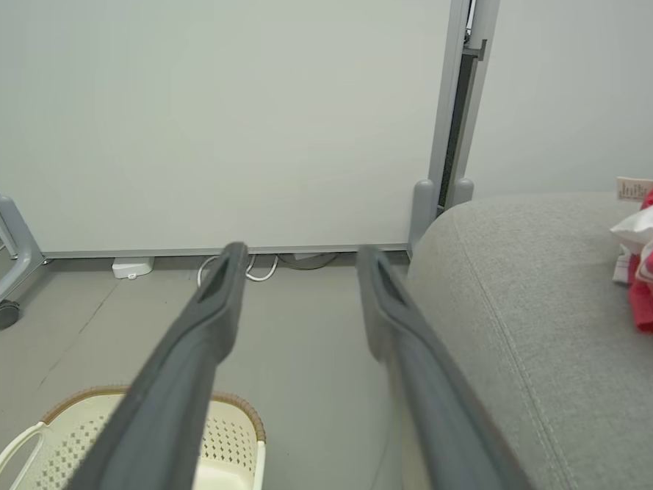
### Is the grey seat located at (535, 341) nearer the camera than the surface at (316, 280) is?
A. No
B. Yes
B

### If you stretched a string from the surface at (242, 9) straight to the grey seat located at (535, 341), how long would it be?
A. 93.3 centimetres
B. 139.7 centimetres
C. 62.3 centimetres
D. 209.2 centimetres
C

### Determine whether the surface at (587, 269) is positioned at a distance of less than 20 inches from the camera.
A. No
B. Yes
B

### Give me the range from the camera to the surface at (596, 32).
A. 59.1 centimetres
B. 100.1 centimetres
A

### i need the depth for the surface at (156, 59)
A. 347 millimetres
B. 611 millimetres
B

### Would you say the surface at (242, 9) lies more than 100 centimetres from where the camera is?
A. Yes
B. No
B

